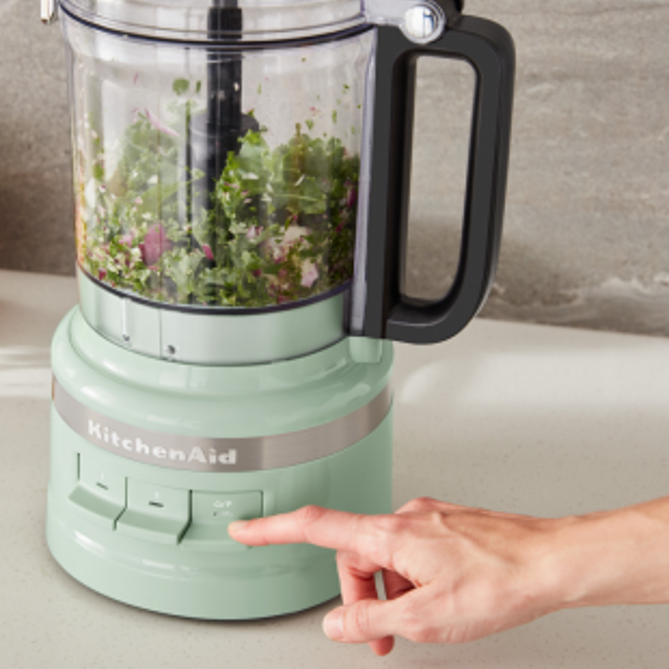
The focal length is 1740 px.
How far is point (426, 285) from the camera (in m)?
1.24
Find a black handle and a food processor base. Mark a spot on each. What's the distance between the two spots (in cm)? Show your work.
Black handle: pixel (393, 186), depth ≈ 85.3 cm
Food processor base: pixel (197, 508), depth ≈ 87.2 cm
Gap across the image ≈ 18.6 cm
Depth gap = 87.2 - 85.3 = 1.9 cm
Straight-line distance = √(gap across the image² + depth gap²) = √(18.6² + 1.9²) = 18.7 cm
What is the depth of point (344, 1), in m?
0.83
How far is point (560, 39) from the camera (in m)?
1.13
